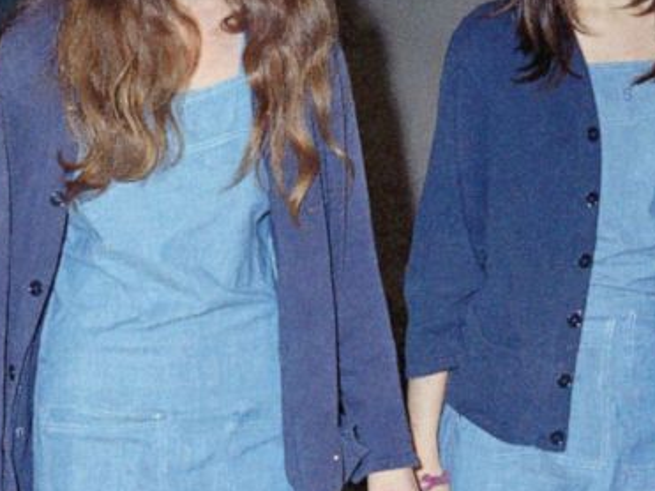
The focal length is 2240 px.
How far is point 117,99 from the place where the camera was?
2905 millimetres

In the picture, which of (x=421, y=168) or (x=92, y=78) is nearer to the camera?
(x=92, y=78)

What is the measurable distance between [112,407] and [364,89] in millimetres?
4796

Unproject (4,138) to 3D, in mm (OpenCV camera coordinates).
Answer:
(-428, -141, 2952)

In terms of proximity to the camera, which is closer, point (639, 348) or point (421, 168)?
point (639, 348)

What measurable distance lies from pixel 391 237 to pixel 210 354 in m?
4.60

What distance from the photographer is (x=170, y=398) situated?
293 cm

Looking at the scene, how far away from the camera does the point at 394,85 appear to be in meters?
7.39

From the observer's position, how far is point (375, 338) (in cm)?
308

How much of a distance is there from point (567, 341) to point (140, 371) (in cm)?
63

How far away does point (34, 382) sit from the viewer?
3.01m

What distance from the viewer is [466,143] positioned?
3.29 meters

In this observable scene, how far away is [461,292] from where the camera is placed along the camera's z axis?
3.29 meters

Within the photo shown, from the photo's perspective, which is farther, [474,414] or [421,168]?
[421,168]

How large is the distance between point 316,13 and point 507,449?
679 millimetres

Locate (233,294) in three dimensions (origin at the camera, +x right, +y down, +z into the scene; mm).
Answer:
(-123, 64, 2957)

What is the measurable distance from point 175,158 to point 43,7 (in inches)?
11.3

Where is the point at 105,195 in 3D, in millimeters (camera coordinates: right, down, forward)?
(-290, -65, 2917)

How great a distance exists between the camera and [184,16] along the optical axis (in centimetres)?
301

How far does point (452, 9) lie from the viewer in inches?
269

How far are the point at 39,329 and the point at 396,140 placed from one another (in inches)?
175
